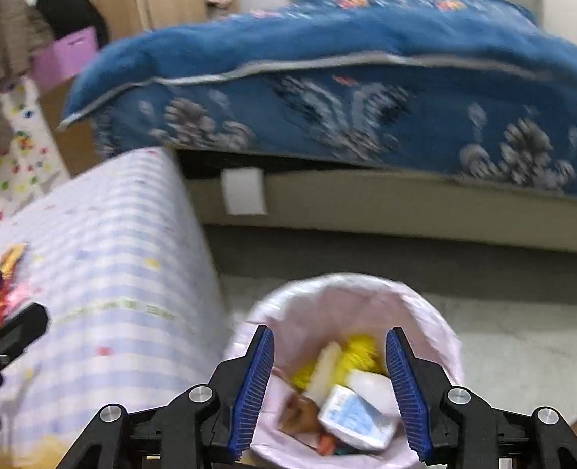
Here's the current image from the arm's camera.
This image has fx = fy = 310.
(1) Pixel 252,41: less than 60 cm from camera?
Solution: yes
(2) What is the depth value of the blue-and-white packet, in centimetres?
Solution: around 36 cm
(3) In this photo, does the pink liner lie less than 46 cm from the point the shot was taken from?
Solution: yes
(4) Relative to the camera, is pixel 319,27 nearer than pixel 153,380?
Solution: no
